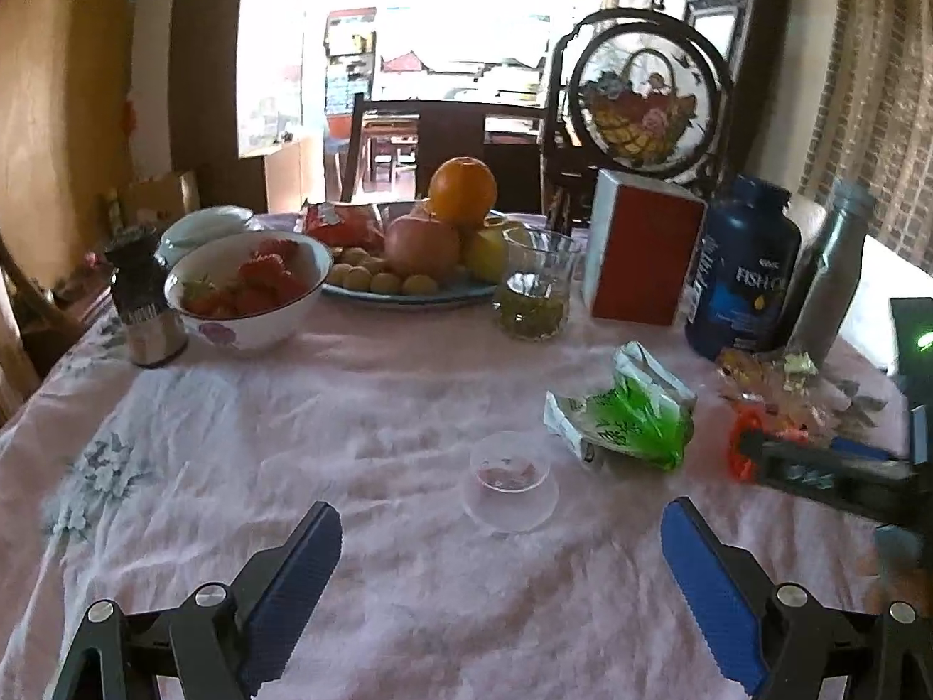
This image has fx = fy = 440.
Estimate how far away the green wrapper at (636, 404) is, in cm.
26.7
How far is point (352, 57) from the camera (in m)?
3.606
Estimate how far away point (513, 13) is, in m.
3.318
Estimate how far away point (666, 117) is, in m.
0.449
